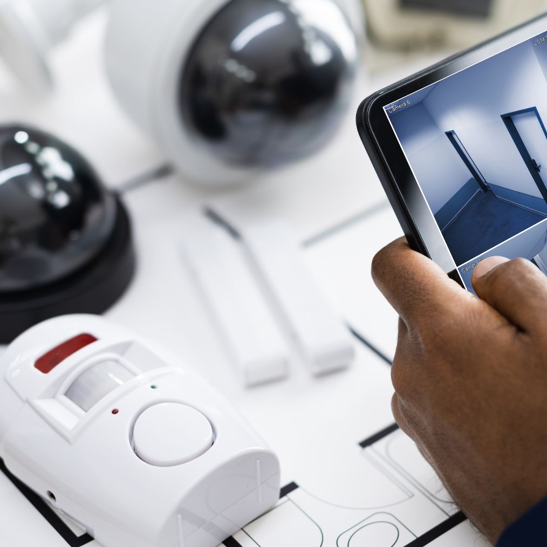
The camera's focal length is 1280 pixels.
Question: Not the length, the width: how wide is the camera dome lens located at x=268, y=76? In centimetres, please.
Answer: 10.0 centimetres

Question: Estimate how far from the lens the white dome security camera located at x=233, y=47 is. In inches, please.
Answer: About 25.8 inches from the camera.

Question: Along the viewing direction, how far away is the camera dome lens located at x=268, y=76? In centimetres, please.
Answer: 65.6 centimetres.

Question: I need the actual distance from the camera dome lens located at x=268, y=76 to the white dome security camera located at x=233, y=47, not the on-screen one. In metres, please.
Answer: 0.023 metres

